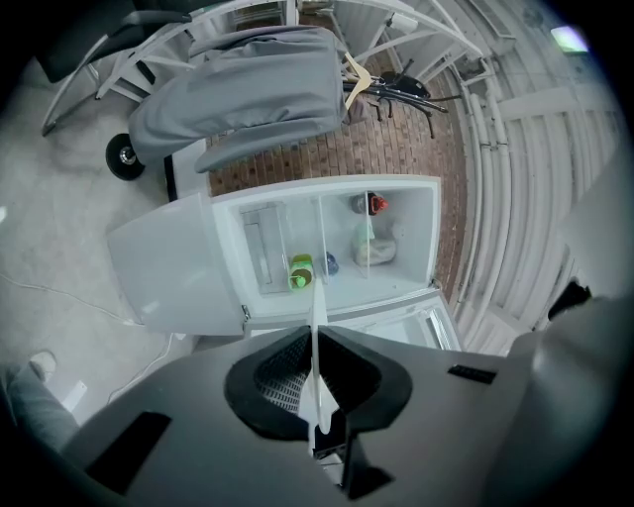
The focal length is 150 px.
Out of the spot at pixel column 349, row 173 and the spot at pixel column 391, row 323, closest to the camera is the spot at pixel column 391, row 323.
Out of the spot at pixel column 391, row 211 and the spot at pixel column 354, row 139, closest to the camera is the spot at pixel column 391, row 211.
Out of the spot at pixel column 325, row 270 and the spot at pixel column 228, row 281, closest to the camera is the spot at pixel column 228, row 281.
